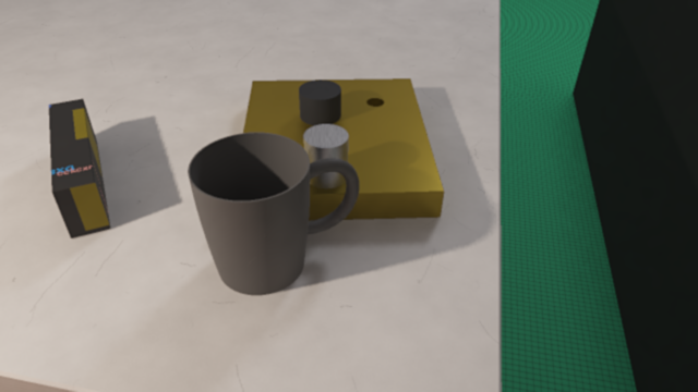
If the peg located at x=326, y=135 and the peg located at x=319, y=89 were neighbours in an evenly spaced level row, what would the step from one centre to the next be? around 3.9 inches
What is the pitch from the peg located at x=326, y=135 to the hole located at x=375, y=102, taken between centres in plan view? around 5.2 inches
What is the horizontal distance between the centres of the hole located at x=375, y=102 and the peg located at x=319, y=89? around 2.4 inches
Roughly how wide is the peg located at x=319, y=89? around 1.6 inches
